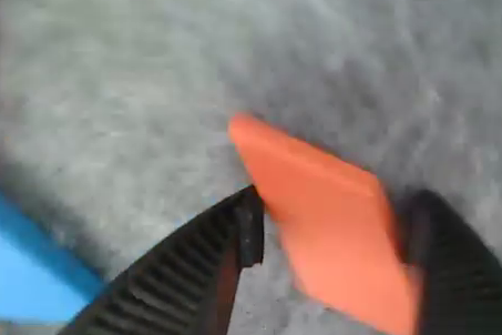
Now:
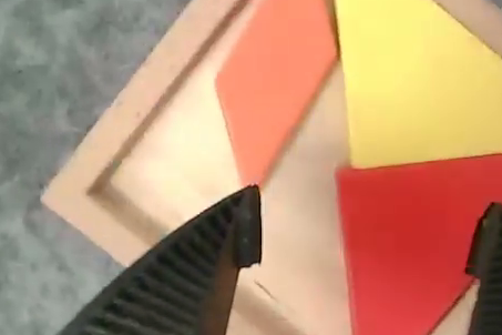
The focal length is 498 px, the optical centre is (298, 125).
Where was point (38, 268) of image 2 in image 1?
out of view
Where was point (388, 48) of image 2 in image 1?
out of view
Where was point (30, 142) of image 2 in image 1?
out of view
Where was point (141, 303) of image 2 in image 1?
on the gripper
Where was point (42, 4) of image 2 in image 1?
out of view
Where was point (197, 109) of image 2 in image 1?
out of view
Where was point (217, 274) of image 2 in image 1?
on the gripper
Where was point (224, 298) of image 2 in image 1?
on the gripper
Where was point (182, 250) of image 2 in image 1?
on the gripper
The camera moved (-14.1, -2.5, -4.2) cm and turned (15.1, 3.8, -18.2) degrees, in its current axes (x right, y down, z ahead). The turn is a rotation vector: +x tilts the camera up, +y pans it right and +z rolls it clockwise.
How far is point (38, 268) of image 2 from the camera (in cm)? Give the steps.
Same point in image 1: out of view, so can't triangulate
Depth by eye: about 15.4 cm
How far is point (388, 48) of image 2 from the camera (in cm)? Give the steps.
Same point in image 1: out of view, so can't triangulate
Depth by eye: about 14.1 cm
